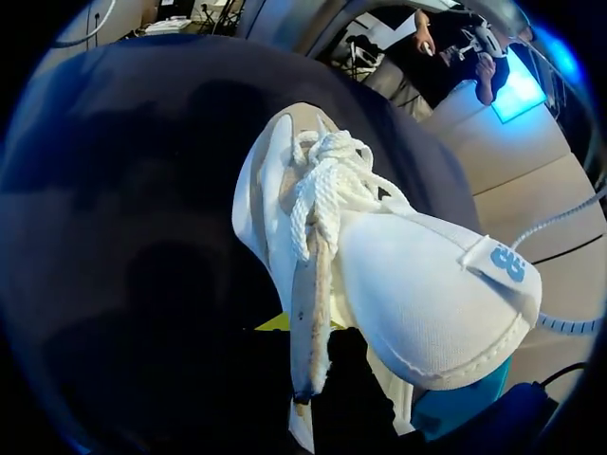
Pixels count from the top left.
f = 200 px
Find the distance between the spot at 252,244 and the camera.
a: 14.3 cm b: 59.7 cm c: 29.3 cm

a: 14.3 cm

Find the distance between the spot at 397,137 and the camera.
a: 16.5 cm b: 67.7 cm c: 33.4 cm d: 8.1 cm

c: 33.4 cm

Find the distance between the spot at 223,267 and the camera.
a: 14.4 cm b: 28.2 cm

a: 14.4 cm

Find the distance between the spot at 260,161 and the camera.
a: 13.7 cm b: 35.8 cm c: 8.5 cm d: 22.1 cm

a: 13.7 cm

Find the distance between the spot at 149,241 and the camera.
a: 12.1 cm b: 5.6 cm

a: 12.1 cm

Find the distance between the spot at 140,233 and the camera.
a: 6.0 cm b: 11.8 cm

b: 11.8 cm

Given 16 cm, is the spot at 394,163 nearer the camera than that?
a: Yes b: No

b: No

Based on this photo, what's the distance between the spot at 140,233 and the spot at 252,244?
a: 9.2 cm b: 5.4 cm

a: 9.2 cm

